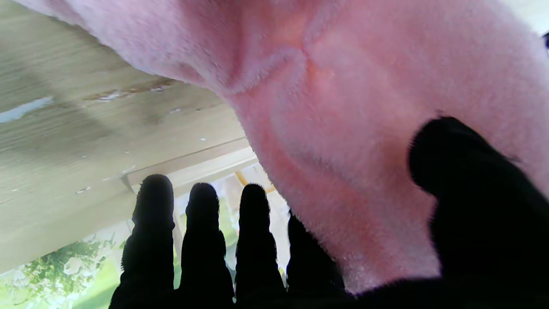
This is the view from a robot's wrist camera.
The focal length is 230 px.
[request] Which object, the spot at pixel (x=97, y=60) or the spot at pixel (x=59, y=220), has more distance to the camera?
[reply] the spot at pixel (x=59, y=220)
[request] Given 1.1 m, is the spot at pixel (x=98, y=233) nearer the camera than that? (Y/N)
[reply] Y
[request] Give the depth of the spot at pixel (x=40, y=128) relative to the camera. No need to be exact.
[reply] approximately 0.14 m
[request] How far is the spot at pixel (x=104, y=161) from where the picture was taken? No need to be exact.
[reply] approximately 0.22 m
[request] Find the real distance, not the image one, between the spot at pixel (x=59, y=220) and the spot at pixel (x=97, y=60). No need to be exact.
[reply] approximately 0.29 m
